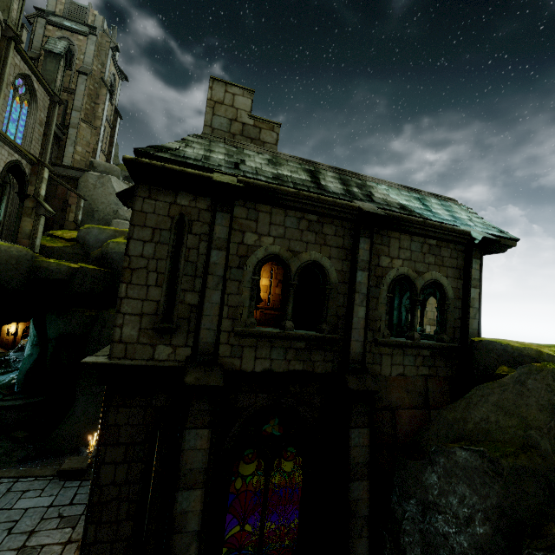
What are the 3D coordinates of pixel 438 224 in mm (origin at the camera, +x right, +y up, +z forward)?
(4606, 1527, 7945)

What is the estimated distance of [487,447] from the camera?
204 inches

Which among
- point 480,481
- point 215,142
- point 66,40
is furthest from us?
point 66,40

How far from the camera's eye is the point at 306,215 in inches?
277

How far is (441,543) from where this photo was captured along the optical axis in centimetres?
526

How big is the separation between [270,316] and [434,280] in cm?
1216

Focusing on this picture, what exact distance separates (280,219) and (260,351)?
3207 millimetres

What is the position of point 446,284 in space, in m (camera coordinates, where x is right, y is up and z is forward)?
(4.99, -0.22, 8.21)

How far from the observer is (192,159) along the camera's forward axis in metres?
6.56

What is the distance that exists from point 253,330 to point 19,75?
26.9 m

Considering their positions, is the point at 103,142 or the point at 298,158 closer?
the point at 298,158

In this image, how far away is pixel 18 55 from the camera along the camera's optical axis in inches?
736

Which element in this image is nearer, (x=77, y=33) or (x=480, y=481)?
(x=480, y=481)

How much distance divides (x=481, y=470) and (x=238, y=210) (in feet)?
23.1

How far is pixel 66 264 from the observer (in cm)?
1529

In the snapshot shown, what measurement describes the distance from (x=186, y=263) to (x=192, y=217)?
1066mm

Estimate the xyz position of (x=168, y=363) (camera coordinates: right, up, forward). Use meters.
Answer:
(-2.33, -1.85, 5.95)

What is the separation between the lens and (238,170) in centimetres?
690

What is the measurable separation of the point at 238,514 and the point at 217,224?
30.4ft

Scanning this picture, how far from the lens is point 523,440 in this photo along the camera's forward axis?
507 centimetres

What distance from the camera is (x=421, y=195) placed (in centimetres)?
959

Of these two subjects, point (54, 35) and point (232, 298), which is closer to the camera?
point (232, 298)

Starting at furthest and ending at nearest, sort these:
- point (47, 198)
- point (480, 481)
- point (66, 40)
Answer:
point (66, 40), point (47, 198), point (480, 481)
